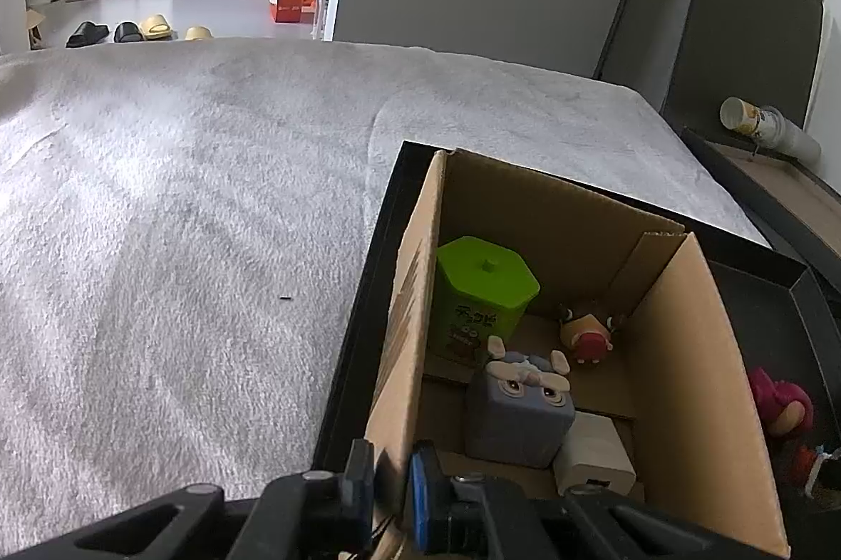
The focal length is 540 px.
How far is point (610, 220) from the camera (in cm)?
25.0
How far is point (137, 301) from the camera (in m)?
0.277
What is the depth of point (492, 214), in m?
0.264
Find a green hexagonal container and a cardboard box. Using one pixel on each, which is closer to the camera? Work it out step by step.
Green hexagonal container: at (486, 284), depth ≈ 22.9 cm
Cardboard box: at (715, 429), depth ≈ 18.6 cm
Depths: 18.6 < 22.9
Closer: cardboard box
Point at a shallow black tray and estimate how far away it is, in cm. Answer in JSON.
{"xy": [779, 345], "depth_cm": 35.2}
